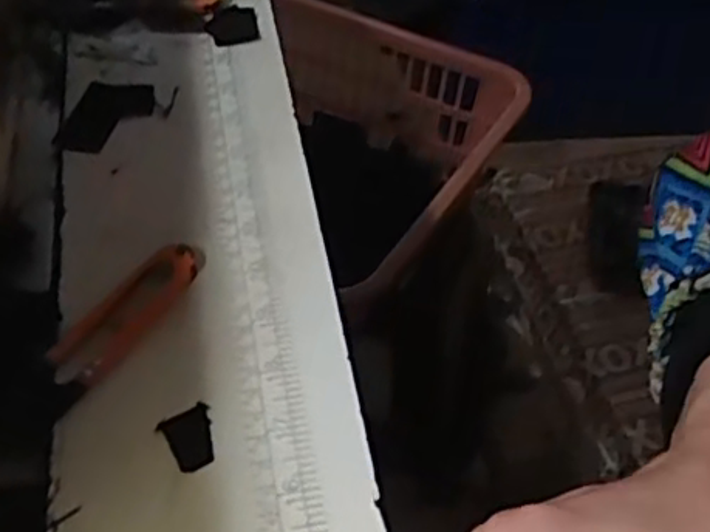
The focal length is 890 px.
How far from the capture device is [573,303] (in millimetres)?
686

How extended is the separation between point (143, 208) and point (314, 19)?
0.652 meters

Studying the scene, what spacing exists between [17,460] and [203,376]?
0.068 m

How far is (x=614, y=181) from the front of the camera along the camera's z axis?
0.769 meters

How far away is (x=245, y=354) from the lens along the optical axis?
34.4 cm

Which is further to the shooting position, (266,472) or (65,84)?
(65,84)

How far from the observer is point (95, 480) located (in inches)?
12.13

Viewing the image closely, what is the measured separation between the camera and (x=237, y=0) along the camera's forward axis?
0.495m

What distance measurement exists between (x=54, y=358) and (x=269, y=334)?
0.080 m

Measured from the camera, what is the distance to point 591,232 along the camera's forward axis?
2.434ft

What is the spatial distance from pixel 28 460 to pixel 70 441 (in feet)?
0.047

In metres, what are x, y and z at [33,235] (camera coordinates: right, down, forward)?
(-0.135, -0.013, 0.379)

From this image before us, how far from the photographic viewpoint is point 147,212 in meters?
0.391

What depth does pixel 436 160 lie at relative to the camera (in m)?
1.010

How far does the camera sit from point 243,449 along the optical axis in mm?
318

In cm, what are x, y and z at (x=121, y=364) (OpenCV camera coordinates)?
(-8.6, 3.6, 33.6)

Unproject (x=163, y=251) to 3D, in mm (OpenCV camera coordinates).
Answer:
(-78, -6, 364)

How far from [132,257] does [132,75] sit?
0.430 feet

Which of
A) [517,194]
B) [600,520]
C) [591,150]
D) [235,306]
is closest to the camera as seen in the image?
[600,520]

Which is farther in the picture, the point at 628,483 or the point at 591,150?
the point at 591,150

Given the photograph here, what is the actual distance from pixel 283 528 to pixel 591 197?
1.739ft

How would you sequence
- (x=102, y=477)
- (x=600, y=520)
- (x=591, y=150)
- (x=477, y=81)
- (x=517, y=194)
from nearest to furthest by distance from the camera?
1. (x=600, y=520)
2. (x=102, y=477)
3. (x=517, y=194)
4. (x=477, y=81)
5. (x=591, y=150)

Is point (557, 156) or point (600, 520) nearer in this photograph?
point (600, 520)
